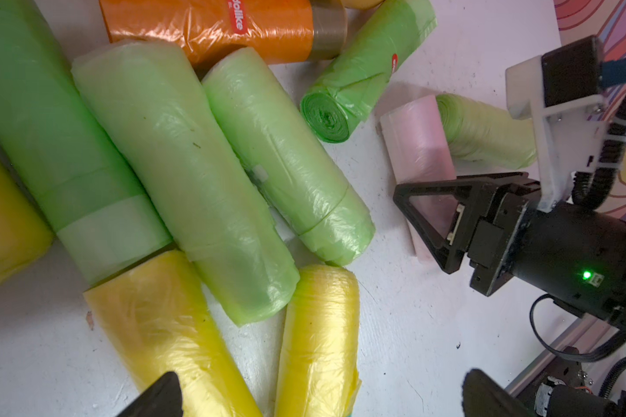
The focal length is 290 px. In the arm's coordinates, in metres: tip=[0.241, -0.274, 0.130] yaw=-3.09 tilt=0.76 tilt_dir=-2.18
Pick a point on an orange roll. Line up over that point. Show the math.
Orange roll: pixel (212, 16)
Spot straight below the gripper: (231, 323)
Error right in the image ≈ -0.026 m
Error up in the image ≈ 0.165 m
Image right, in the arm's axes = (cos(yaw), sin(yaw)) = (cos(-3.09), sin(-3.09)) = (-0.999, -0.052)
Image up, in the arm's axes = (-sin(yaw), cos(yaw)) = (0.052, -0.999)
Move = error right * image right + error up * image up = -0.026 * (-0.999, -0.052) + 0.165 * (0.052, -0.999) = (0.035, -0.163) m
Target = tip + move = (0.241, -0.274) + (0.035, -0.163) = (0.276, -0.437) m
Length of the move = sqrt(0.035^2 + (-0.163)^2) = 0.167 m
Lined up before the move (within 0.02 m)? 0.167 >= 0.02, so no
